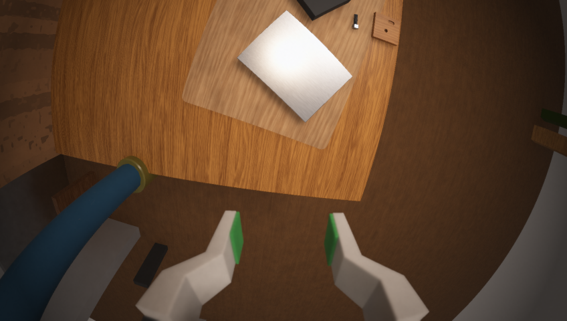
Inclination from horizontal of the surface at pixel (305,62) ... 0°
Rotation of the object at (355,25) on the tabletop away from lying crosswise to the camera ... 85°
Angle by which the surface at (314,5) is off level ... 0°
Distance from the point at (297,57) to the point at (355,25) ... 136 millimeters
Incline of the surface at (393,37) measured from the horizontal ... 0°
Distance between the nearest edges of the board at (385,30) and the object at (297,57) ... 97 millimeters
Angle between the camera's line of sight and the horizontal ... 70°
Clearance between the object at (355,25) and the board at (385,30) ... 31 millimeters
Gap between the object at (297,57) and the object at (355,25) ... 74 millimeters
